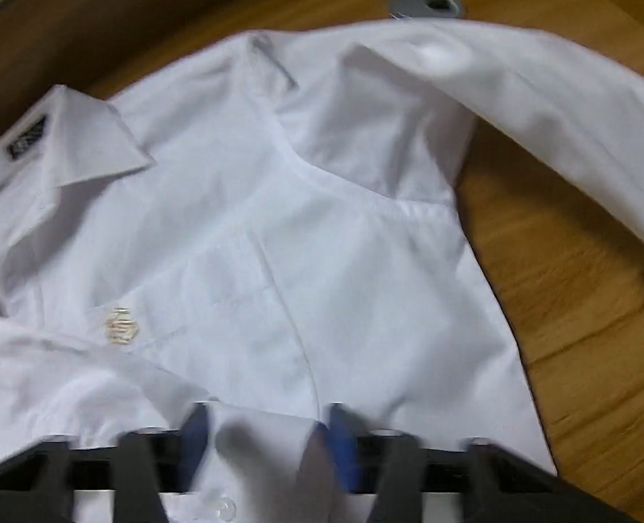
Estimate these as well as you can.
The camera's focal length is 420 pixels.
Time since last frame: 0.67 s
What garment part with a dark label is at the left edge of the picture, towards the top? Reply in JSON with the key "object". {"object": "shirt collar"}
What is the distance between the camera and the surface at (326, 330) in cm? 15.9 cm.
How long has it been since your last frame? 0.67 s
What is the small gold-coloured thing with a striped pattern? It is a small gold emblem on the front of the garment.
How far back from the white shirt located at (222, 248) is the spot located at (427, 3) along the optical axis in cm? 6.1 cm.
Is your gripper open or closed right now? The gripper is open, with a gap between its two fingers.
